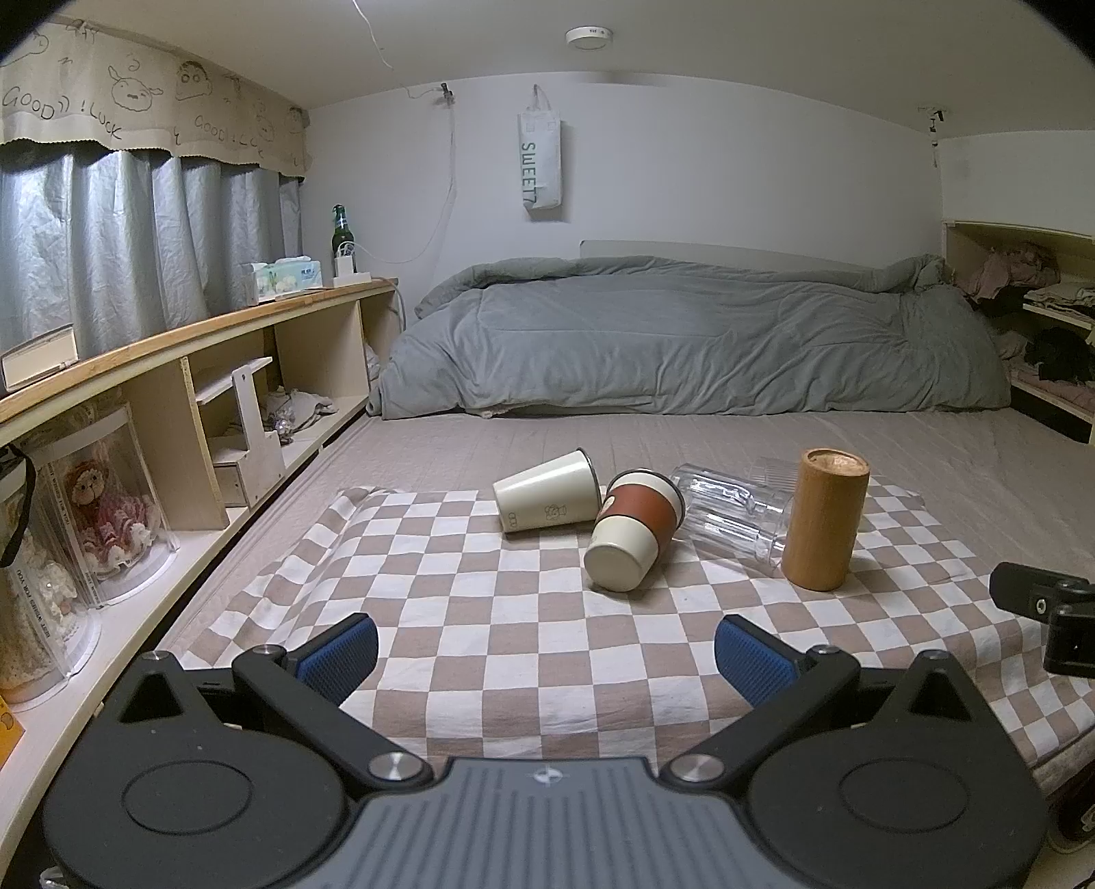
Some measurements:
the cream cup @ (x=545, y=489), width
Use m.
about 0.07m

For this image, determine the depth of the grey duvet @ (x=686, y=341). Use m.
about 1.17m

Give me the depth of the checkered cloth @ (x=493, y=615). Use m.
about 0.44m

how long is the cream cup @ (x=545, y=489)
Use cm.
about 11cm

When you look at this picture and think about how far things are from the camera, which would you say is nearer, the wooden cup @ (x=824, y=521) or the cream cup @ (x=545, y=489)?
the wooden cup

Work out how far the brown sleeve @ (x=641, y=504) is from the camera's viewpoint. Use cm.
about 47cm

